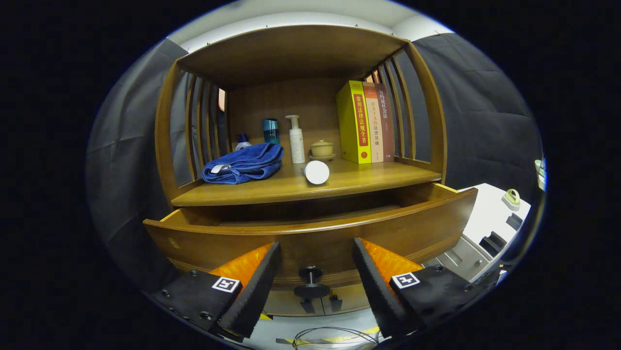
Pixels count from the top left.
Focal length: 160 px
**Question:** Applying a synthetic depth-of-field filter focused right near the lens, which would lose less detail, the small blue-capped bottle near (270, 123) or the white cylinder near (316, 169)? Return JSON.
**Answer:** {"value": "the white cylinder"}

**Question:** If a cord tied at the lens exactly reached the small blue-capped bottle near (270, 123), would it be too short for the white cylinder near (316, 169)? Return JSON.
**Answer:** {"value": "no"}

